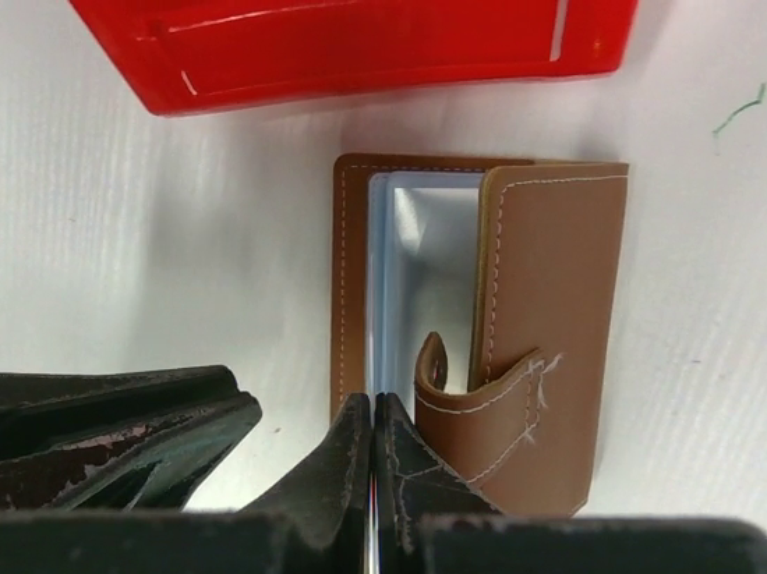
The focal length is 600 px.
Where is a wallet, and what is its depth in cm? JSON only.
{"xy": [494, 335], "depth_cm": 12.9}
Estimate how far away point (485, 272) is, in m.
0.122
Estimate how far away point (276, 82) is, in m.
0.149
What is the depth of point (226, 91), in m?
0.151
